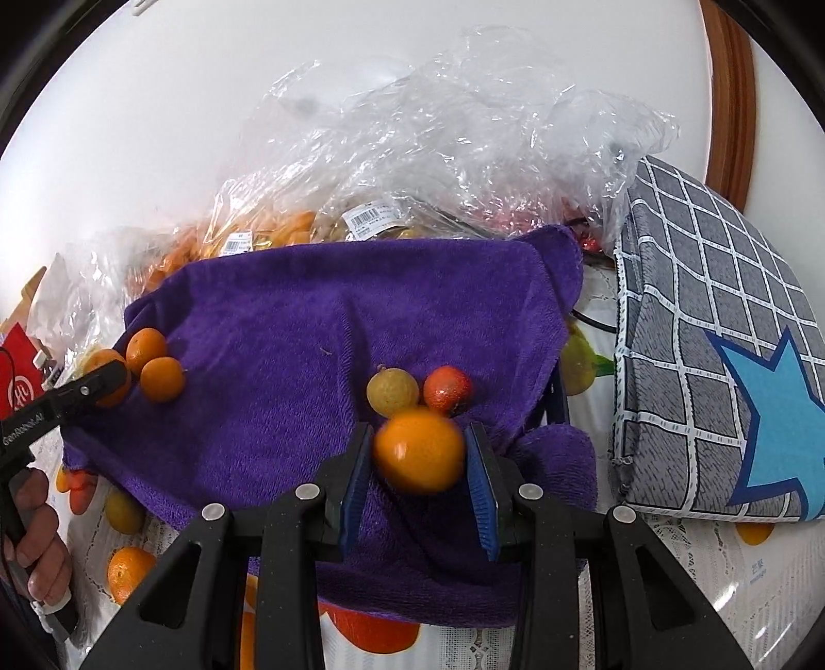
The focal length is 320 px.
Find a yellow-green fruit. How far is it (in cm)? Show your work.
Position in the image: (391, 389)
Endpoints: (368, 401), (415, 380)
Size in the image = sqrt((415 - 368)^2 + (401 - 380)^2) = 51 px
Physical size: about 2.4 cm
Distance from the camera = focal length * physical size / size in the image = 320 * 2.4 / 51 = 15.1 cm
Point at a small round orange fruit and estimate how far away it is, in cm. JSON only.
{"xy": [419, 447], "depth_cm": 10.1}
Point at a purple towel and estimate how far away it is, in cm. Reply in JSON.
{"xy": [279, 338], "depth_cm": 20.4}
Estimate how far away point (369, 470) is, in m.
0.102
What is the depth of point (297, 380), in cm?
17.6
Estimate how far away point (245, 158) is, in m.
0.288
